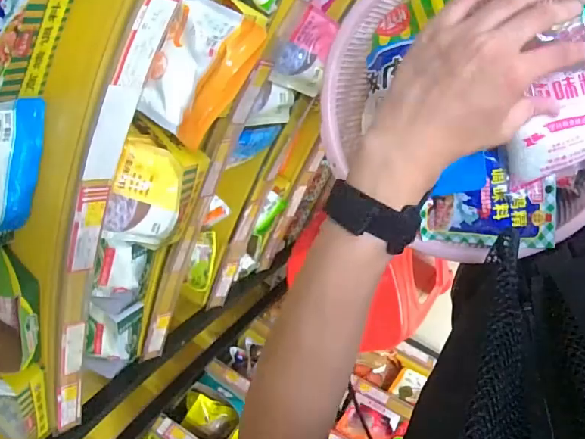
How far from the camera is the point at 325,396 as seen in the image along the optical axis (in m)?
0.307

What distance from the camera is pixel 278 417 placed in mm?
305

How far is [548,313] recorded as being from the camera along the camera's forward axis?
0.293 m

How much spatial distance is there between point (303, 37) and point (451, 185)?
1.255 ft

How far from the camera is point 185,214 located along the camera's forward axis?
2.016 feet

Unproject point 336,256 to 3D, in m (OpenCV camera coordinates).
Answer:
(0.028, 0.023, 0.296)

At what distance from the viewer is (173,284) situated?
0.727 meters

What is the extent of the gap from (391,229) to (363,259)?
0.027 meters

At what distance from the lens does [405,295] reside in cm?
99.6

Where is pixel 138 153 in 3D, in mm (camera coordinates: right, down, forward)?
(-190, -79, 538)

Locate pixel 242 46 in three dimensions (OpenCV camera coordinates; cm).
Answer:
(-6.3, -18.0, 47.3)

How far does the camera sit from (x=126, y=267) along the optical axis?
2.142 ft

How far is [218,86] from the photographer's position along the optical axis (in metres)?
0.487

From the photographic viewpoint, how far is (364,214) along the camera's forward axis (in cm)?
28.9
